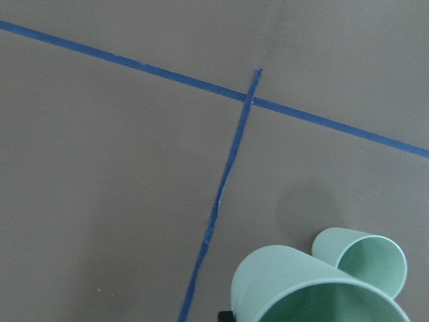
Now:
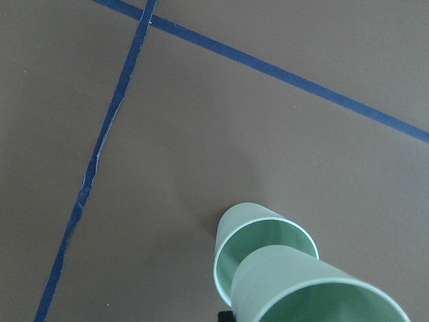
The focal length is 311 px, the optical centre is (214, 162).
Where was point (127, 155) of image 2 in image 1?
[240, 200]
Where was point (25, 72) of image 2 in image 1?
[164, 146]
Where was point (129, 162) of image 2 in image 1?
[242, 205]
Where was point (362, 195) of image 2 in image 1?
[417, 214]
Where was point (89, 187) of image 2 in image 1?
[213, 227]
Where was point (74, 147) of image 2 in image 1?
[201, 198]
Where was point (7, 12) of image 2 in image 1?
[149, 104]
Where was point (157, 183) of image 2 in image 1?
[263, 219]
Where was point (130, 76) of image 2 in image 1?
[239, 141]
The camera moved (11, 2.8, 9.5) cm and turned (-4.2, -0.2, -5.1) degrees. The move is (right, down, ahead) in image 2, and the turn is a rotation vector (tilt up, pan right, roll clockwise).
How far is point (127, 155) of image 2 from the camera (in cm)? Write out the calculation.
Same point in image 1: (240, 200)
Lens distortion: small
Without the rotation = (240, 200) rotated by (4.2, 0.2, 5.1) degrees = (238, 179)
Shift in x = 238 - 127 = 111 px
Pixels from centre = 238 - 214 = 24 px
Depth = (focal length * move right - pixels from centre * move ahead) / shift = (311 * 11 - 24 * 9.5) / 111 = (3421 - 228) / 111 = 3193 / 111 = 28.8 cm
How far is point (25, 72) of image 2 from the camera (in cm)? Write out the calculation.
Same point in image 1: (164, 146)
Lens distortion: small
Without the rotation = (164, 146) rotated by (4.2, 0.2, 5.1) degrees = (167, 119)
Shift in x = 167 - 25 = 142 px
Pixels from centre = 167 - 214 = -47 px
Depth = (focal length * move right - pixels from centre * move ahead) / shift = (311 * 11 - (-47) * 9.5) / 142 = (3421 - (-446.5)) / 142 = 3867.5 / 142 = 27.2 cm
